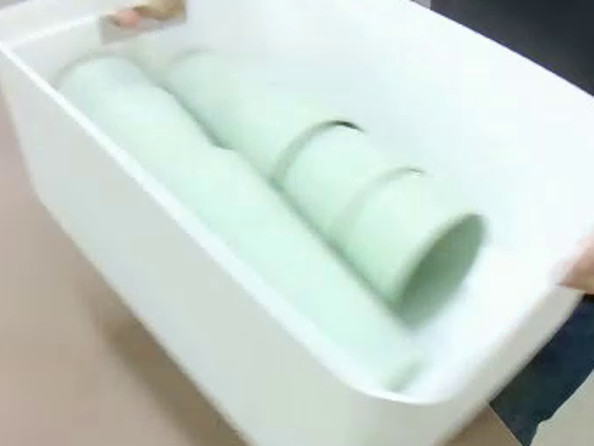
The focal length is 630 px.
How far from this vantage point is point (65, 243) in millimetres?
629

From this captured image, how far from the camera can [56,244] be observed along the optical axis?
0.628 metres

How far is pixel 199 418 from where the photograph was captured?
48.4 centimetres

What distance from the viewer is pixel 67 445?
1.502ft

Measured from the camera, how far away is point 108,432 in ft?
1.539

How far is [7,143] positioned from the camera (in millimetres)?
766

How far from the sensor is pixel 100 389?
19.67 inches

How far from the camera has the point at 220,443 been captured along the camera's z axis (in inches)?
18.48

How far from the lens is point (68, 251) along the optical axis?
0.619 meters

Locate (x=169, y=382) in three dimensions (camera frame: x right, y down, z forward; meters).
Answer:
(-0.108, 0.135, 0.509)

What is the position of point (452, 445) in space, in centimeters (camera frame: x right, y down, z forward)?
(13.0, 17.6, 47.4)
